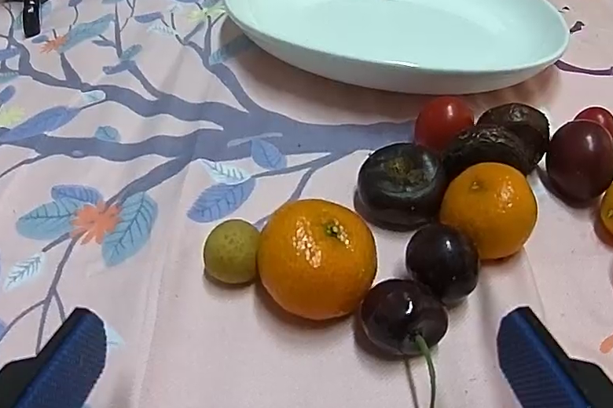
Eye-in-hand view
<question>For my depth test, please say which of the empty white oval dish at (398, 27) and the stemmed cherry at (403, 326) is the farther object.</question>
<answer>The empty white oval dish</answer>
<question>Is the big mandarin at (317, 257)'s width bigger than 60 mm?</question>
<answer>No</answer>
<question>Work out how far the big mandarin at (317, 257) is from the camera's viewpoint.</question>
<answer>16.2 cm</answer>
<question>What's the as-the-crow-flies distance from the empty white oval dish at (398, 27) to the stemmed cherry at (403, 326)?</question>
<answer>26.0 cm</answer>
